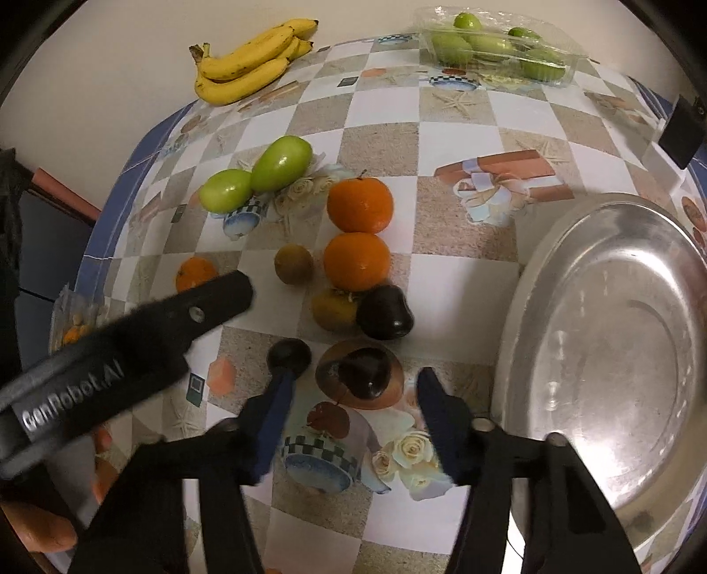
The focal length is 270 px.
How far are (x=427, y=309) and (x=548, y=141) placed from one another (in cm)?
17.6

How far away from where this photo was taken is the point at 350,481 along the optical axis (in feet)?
0.435

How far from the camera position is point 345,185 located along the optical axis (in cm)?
14.3

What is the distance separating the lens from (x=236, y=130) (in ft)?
0.853

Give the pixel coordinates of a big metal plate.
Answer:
(618, 352)

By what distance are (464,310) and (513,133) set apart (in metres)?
0.153

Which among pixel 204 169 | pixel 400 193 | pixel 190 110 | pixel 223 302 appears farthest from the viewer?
pixel 190 110

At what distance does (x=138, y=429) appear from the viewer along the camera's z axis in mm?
197

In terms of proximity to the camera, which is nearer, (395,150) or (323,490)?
(323,490)

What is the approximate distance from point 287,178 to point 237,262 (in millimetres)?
76

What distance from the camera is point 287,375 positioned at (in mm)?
105

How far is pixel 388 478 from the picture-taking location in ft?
0.418

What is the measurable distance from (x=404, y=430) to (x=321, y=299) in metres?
0.085

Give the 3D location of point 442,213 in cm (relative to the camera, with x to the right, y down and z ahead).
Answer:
(5.7, -5.7, 15.7)

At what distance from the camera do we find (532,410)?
0.364 ft

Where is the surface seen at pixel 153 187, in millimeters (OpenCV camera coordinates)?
(-303, -177, 302)

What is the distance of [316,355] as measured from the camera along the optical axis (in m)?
0.160

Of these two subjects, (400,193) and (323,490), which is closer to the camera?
(323,490)
